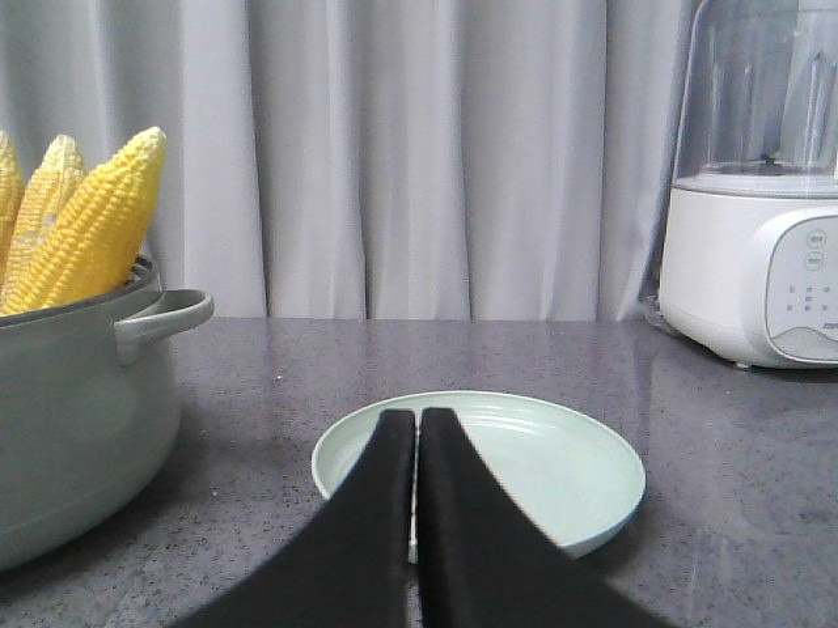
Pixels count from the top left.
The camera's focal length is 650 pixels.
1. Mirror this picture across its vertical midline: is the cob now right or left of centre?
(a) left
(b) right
(b) right
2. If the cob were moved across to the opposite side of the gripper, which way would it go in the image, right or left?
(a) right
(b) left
(a) right
